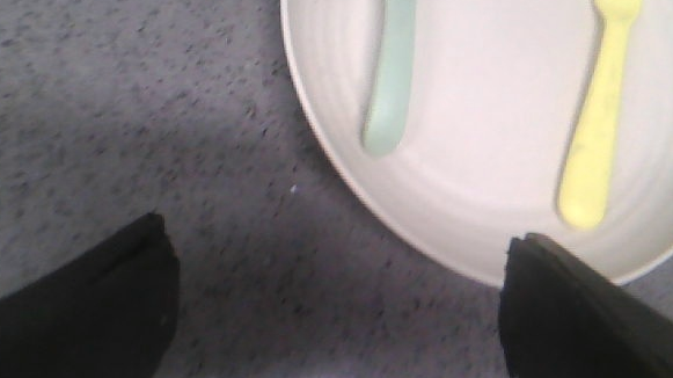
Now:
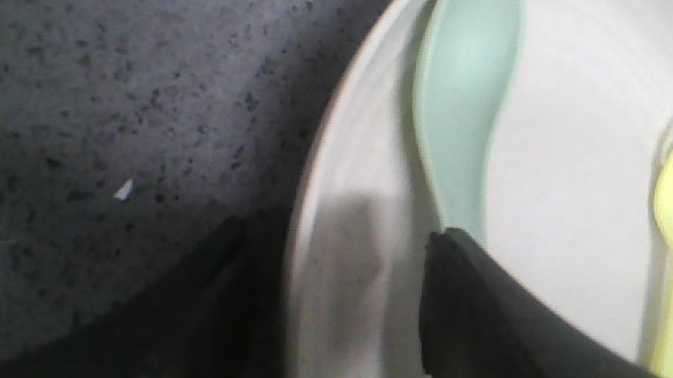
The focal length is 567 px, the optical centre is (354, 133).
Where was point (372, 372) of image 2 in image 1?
[362, 69]
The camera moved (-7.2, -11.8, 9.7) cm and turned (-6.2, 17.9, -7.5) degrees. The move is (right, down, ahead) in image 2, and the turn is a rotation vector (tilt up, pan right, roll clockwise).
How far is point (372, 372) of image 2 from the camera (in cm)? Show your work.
Match in image 1: (362, 69)
Lens distortion: small
Without the rotation = (362, 69) rotated by (6.2, -17.9, 7.5) degrees = (192, -9)
Shift in y = -9 − 372 = -381 px
Pixels from centre = -9 − 133 = -142 px
Depth = (focal length × move down − pixels from centre × move ahead) ÷ shift = (567 × (-11.8) − (-142) × 9.7) ÷ (-381) = (-6690.6 − (-1377.4)) ÷ (-381) = -5313.2 ÷ (-381) = 13.9 cm
